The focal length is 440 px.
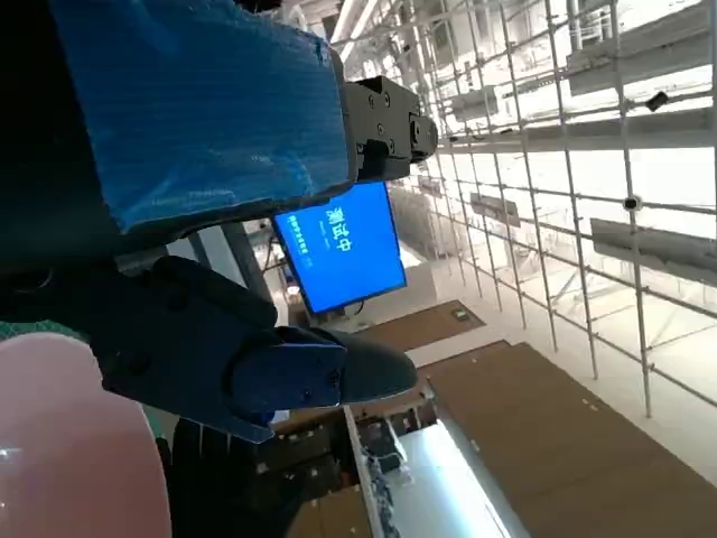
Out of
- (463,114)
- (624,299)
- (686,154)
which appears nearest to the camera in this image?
(686,154)

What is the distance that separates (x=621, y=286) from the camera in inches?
120.52

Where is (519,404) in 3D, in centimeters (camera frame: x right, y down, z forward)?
(107.0, 87.1, 288.5)

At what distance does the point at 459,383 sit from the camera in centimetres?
322.3

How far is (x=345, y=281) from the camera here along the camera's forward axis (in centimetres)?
143.0

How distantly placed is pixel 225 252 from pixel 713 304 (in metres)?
2.70

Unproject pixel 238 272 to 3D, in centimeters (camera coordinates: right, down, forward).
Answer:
(-31.5, 0.3, 116.6)

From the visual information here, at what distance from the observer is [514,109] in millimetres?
3531

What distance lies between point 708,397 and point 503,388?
1.16m

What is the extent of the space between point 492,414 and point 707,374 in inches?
48.99

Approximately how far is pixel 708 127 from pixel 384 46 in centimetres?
356.4

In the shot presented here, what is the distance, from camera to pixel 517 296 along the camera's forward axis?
14.068 ft

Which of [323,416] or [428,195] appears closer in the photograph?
[323,416]

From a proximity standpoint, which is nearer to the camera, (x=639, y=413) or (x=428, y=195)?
(x=639, y=413)

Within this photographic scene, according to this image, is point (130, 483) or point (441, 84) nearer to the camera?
point (130, 483)

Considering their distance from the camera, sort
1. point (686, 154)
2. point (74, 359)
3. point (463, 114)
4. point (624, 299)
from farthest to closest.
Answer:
point (463, 114) > point (624, 299) > point (686, 154) > point (74, 359)

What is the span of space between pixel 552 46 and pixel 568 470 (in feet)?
8.62

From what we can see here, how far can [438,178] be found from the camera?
5.13 metres

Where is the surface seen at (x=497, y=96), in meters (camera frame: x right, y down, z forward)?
(1.201, -1.490, 3.724)

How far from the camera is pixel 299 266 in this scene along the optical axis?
53.72 inches

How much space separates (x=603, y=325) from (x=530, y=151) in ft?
4.79

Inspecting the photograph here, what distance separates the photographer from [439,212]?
5185mm

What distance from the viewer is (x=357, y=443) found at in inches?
109.00
